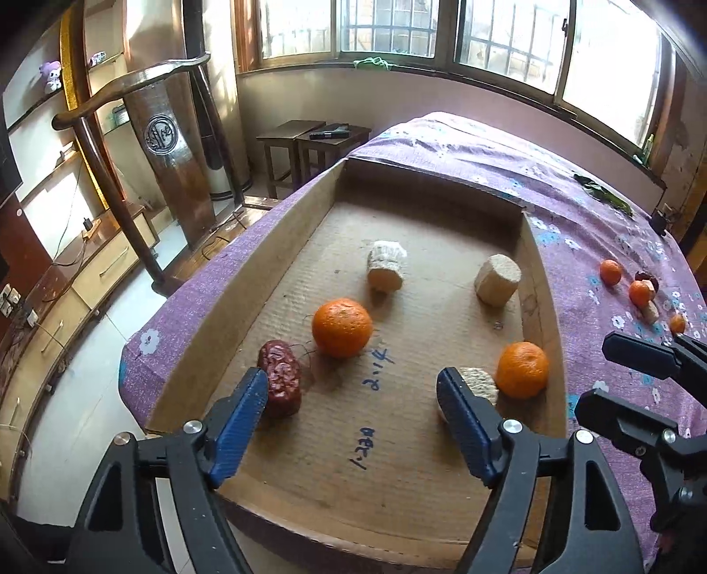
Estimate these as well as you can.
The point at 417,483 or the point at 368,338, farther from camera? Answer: The point at 368,338.
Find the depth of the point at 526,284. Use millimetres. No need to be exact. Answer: 203mm.
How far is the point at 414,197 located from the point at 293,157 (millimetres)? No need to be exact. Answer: 1285mm.
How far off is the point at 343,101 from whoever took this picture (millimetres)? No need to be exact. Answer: 1266mm.
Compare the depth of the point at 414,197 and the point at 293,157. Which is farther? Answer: The point at 293,157.
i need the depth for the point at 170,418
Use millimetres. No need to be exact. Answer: 110mm.
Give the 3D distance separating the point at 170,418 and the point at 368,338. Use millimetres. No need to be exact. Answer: 123mm.
